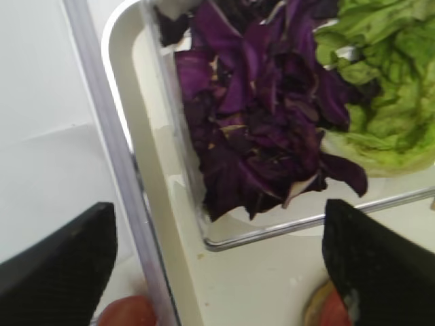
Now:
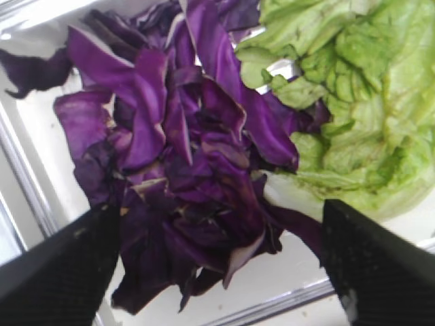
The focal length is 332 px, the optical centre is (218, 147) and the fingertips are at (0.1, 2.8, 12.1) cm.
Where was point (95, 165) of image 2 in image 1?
[201, 106]
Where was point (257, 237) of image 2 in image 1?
[312, 175]
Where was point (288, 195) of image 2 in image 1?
[338, 148]
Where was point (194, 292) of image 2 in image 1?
[260, 210]
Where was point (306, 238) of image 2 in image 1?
[350, 178]
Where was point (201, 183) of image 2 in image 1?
[273, 132]
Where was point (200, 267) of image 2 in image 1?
[264, 194]
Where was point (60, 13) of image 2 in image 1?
out of view
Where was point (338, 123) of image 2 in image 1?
[386, 98]
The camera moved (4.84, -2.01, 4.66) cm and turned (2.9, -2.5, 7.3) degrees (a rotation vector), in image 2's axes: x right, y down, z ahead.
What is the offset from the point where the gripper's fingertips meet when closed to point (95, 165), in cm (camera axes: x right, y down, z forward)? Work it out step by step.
In image 1: (201, 106)
Lens distortion: small
Corrected for the turn = (201, 106) rotated by (-2.9, 2.5, -7.3) degrees = (212, 125)
Parallax in x = 212 - 95 = 117 px
Pixels from centre = 212 - 218 = -6 px
Depth = (focal length × move right - pixels from centre × move ahead) / parallax = (332 × 4.84 - (-6) × 4.66) / 117 = (1606.88 - (-27.96)) / 117 = 1634.84 / 117 = 14.0 cm
Right of the camera = (x - centre x) × depth / focal length = (95 - 218) × 14.0 / 332 = -5.2 cm
Down from the camera = (y - centre y) × depth / focal length = (165 - 147) × 14.0 / 332 = 0.8 cm
From the fingertips = (right, down, depth) - fingertips = (-5.2, 0.8, 14.0) - (0.1, 2.8, 12.1) = (-5.3, -2.0, 1.9) cm
If I closed now, would that point be between the fingertips? no
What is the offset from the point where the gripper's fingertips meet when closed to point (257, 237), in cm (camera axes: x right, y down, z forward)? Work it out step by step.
In image 1: (312, 175)
Lens distortion: small
Corrected for the turn = (312, 175) rotated by (-2.9, 2.5, -7.3) degrees = (332, 179)
Parallax in x = 332 - 257 = 75 px
Pixels from centre = 332 - 218 = 114 px
Depth = (focal length × move right - pixels from centre × move ahead) / parallax = (332 × 4.84 - 114 × 4.66) / 75 = (1606.88 - 531.24) / 75 = 1075.64 / 75 = 14.3 cm
Right of the camera = (x - centre x) × depth / focal length = (257 - 218) × 14.3 / 332 = 1.7 cm
Down from the camera = (y - centre y) × depth / focal length = (237 - 147) × 14.3 / 332 = 3.9 cm
From the fingertips = (right, down, depth) - fingertips = (1.7, 3.9, 14.3) - (0.1, 2.8, 12.1) = (1.6, 1.1, 2.2) cm
If I closed now, would that point be between the fingertips? no
